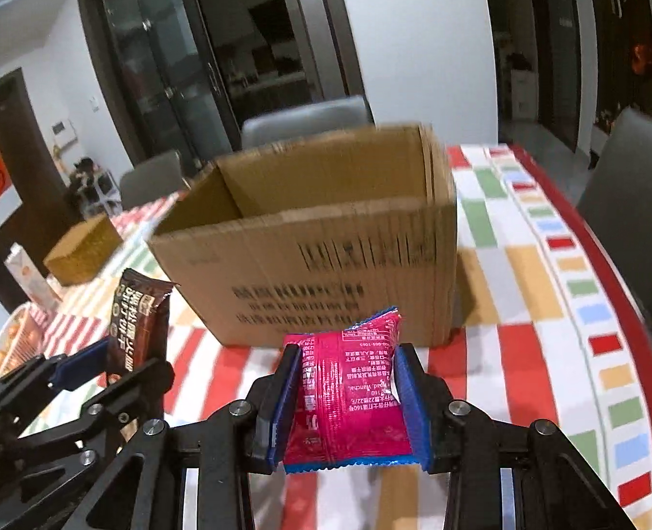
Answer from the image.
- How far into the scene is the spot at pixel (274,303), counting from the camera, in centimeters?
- 23 centimeters
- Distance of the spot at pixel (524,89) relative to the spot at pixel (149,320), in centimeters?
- 365 centimeters
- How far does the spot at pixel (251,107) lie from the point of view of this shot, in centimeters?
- 320 centimeters
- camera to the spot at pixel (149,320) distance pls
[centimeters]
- 12 centimeters
